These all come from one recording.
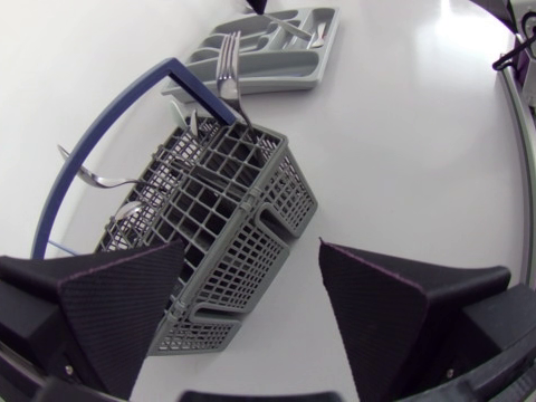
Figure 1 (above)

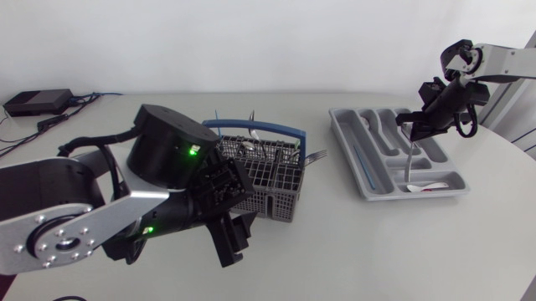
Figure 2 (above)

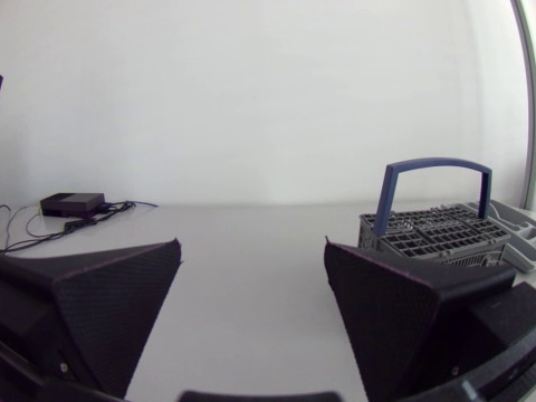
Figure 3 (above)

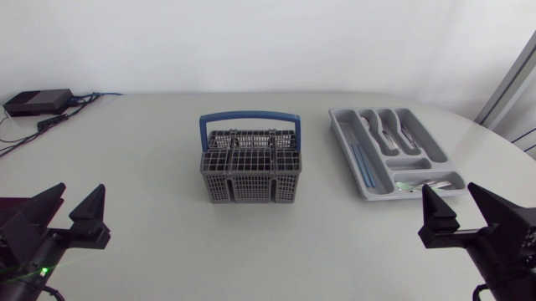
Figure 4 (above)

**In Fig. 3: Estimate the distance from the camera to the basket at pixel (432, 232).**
0.288 m.

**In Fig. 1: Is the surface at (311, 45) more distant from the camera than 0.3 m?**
Yes.

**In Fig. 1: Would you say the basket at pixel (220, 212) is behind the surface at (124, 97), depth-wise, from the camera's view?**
Yes.

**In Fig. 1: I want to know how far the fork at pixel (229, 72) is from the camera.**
0.174 m.

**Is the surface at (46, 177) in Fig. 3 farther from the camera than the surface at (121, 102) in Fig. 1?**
Yes.

